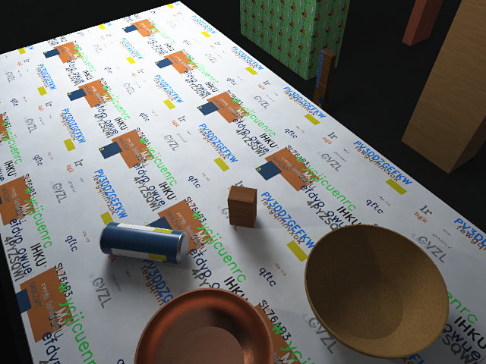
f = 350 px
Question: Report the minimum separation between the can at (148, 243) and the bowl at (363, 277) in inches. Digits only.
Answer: 7.5

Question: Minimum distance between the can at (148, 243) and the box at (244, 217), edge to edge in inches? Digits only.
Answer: 3.0

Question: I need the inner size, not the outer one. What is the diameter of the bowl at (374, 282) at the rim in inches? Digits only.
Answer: 7.3

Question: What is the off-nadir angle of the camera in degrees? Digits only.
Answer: 40

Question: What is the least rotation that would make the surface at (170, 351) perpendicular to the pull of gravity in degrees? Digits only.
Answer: 32

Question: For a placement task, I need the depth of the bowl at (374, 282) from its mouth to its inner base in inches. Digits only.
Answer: 2.5

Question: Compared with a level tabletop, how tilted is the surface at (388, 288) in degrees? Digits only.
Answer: 0

